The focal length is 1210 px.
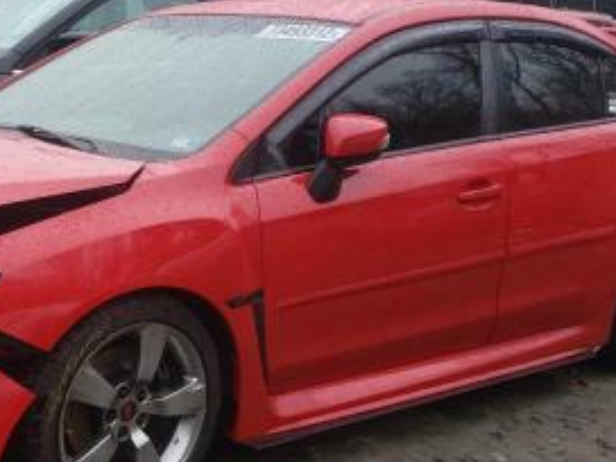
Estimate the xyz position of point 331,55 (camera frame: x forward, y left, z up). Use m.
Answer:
(4.22, -0.08, 0.60)

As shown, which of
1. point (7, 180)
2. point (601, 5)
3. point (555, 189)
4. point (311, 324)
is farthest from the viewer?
point (601, 5)

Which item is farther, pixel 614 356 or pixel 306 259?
pixel 614 356

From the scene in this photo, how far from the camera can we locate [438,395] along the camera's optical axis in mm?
4511

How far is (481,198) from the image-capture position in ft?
14.9

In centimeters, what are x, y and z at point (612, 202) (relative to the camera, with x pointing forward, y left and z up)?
(510, -122, 11)

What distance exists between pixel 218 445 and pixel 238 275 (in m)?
0.85

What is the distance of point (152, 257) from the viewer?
3.49m

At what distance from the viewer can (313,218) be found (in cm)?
397

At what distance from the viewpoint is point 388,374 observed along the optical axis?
4.38 metres

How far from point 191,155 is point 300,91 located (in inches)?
18.4

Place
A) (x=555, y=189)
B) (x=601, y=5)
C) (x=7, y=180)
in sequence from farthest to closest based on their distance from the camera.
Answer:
1. (x=601, y=5)
2. (x=555, y=189)
3. (x=7, y=180)

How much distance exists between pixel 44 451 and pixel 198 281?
2.27 feet

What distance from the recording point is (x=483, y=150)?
4616mm

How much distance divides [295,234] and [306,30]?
0.91 meters

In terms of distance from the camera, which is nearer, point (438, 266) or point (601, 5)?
point (438, 266)

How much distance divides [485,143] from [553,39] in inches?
29.4

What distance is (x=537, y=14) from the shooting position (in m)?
5.12

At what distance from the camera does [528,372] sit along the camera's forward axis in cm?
494

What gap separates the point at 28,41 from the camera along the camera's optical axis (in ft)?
24.6

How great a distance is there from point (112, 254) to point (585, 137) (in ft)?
7.80

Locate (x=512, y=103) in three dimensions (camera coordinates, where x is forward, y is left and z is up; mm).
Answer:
(4818, -782, 494)

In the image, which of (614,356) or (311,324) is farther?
(614,356)
